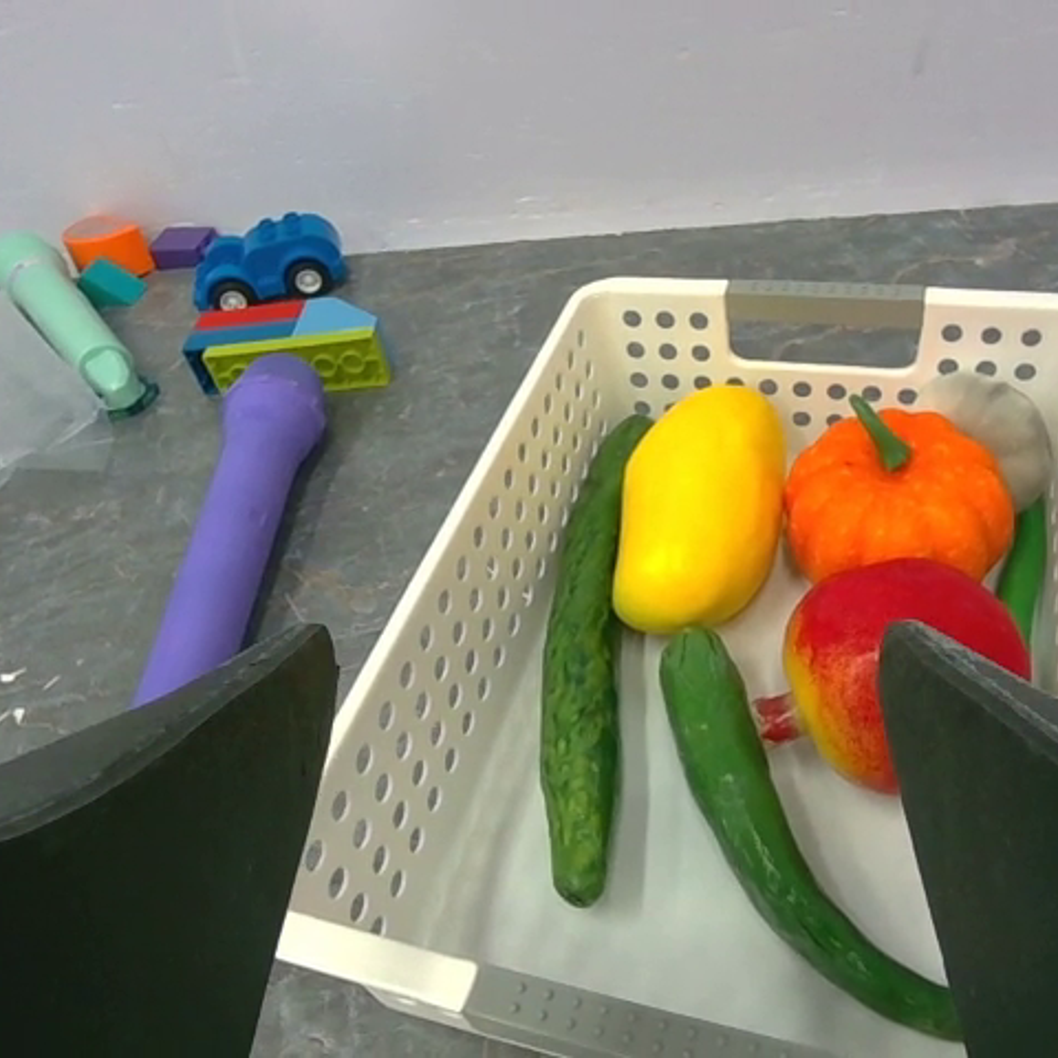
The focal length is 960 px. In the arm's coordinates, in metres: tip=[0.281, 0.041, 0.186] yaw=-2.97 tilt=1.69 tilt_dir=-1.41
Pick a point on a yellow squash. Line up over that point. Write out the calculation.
Yellow squash: at (699, 497)
Spot straight below the gripper: (691, 1034)
Offset right in the image ≈ 0.016 m
Offset up in the image ≈ 0.168 m
Image right, in the arm's axes = (cos(yaw), sin(yaw)) = (cos(-2.97), sin(-2.97)) = (-0.985, -0.171)
Image up, in the arm's axes = (-sin(yaw), cos(yaw)) = (0.171, -0.985)
Move = offset right × image right + offset up × image up = 0.016 × (-0.985, -0.171) + 0.168 × (0.171, -0.985) = (0.013, -0.168) m
Target = tip + move = (0.281, 0.041) + (0.013, -0.168) = (0.294, -0.127) m
Length of the move = √(0.013² + (-0.168)²) = 0.169 m
Already lined up (within 0.02 m)? 0.169 ≥ 0.02, so no
